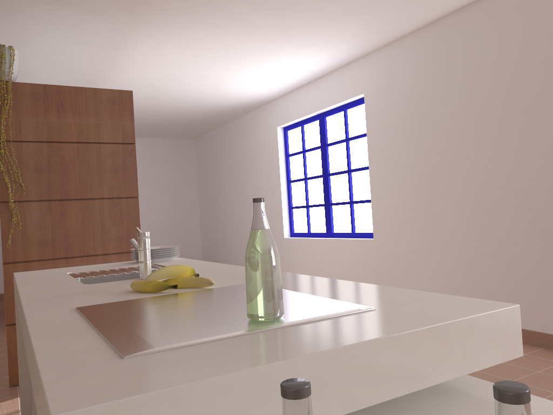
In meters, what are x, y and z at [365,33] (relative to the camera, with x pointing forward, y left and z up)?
(4.08, -0.76, 1.48)

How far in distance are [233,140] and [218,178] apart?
851mm

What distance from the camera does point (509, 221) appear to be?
341cm

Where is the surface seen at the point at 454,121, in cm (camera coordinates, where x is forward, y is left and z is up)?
(378, -141, 68)

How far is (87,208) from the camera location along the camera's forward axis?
3.38 meters

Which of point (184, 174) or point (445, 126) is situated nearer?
point (445, 126)

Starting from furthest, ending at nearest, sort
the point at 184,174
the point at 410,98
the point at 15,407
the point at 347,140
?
the point at 184,174
the point at 347,140
the point at 410,98
the point at 15,407

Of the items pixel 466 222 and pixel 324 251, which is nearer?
pixel 466 222

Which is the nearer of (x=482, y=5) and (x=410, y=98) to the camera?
(x=482, y=5)

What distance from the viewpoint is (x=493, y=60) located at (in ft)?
11.4

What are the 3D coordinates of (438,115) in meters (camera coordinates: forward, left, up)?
(3.92, -1.33, 0.75)

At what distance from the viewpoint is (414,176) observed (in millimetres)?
4177

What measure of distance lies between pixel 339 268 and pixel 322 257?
0.32 meters

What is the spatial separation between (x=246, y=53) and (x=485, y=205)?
2439mm

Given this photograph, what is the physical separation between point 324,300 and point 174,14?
300cm

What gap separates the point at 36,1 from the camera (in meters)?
3.14

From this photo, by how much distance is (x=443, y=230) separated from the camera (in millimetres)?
3933

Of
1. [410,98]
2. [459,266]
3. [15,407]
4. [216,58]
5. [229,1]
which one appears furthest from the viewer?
[216,58]

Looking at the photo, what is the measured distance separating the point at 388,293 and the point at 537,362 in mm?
2374

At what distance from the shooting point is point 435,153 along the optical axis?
397cm

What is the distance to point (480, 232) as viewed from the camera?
3.62 meters

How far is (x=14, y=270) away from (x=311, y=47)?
3007 millimetres

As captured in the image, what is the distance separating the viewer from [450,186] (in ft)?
12.6
